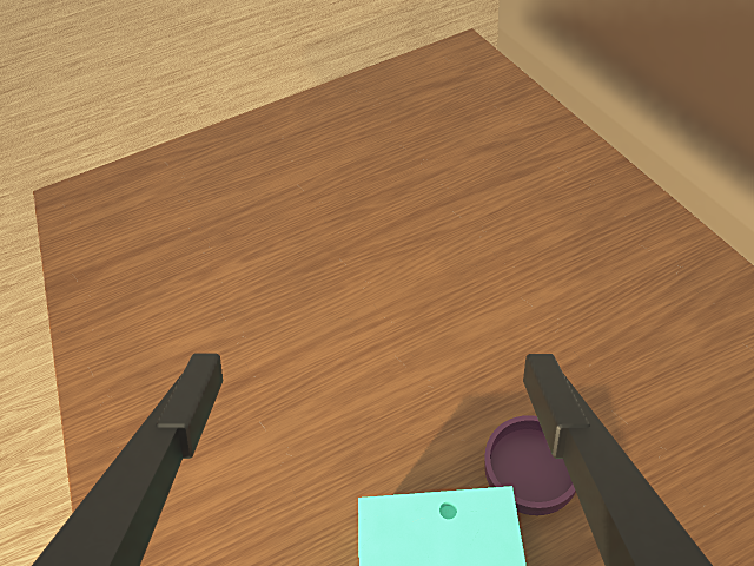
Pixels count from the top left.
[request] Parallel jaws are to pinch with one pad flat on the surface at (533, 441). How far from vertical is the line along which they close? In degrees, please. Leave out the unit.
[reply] 0
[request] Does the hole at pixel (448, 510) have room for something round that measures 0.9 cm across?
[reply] Yes
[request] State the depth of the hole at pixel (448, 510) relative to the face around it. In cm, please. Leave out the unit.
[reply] 0.9
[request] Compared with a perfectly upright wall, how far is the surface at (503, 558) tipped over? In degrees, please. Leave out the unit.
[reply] 90
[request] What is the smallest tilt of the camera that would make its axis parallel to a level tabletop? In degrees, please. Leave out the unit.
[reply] 51
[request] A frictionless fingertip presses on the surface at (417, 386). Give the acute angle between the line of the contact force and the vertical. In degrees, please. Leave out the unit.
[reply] 0
